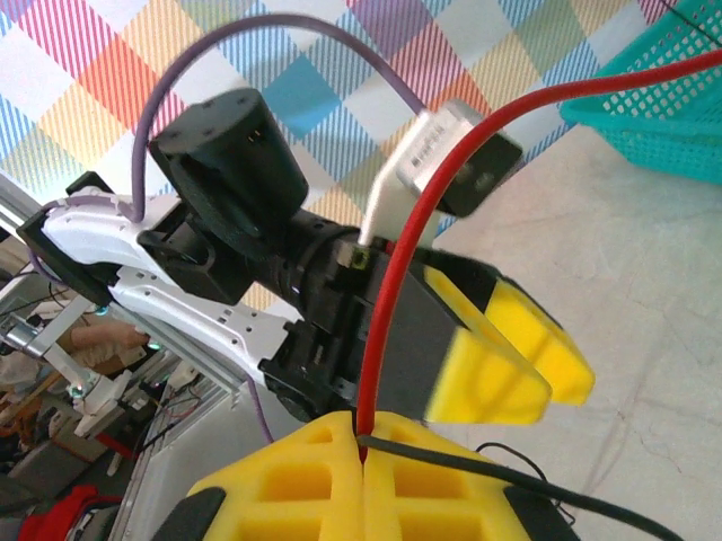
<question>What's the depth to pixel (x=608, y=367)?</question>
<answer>36.6 cm</answer>
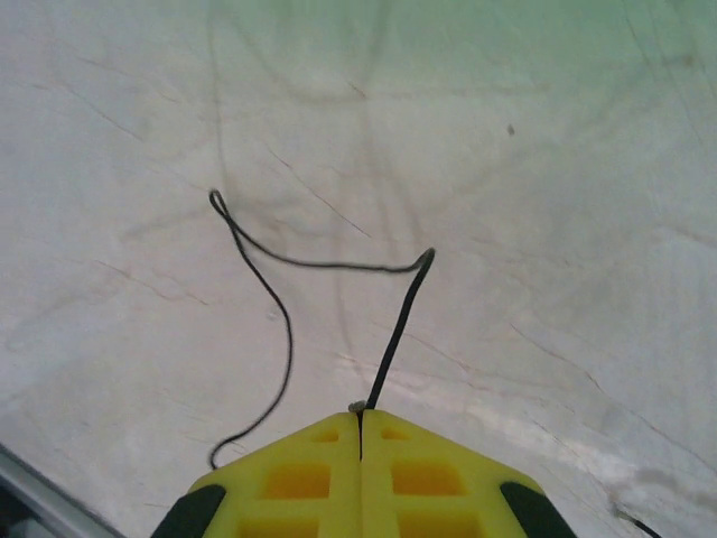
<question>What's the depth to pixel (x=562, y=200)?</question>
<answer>13.6 cm</answer>
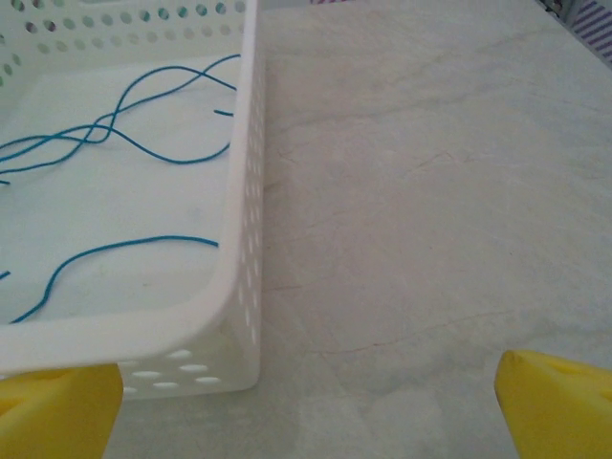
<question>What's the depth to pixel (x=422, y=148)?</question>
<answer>22.7 cm</answer>
